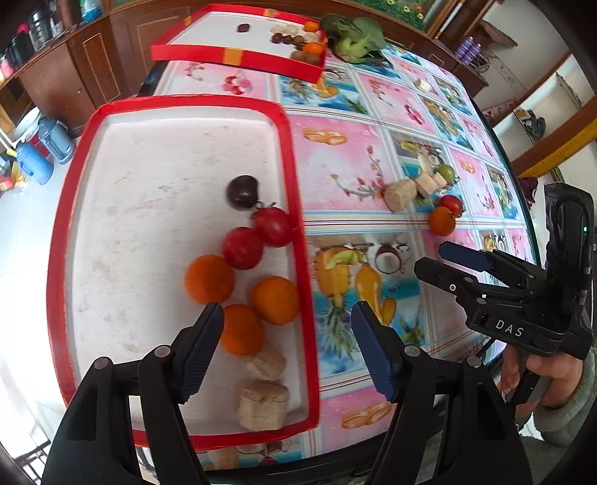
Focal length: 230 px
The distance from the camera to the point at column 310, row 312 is 15.8 cm.
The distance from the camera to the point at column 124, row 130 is 17.5 cm.
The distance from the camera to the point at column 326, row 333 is 18.2 cm.
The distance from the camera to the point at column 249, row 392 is 13.4 cm.
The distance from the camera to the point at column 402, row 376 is 6.3 cm.
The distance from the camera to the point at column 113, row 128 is 17.2 cm.
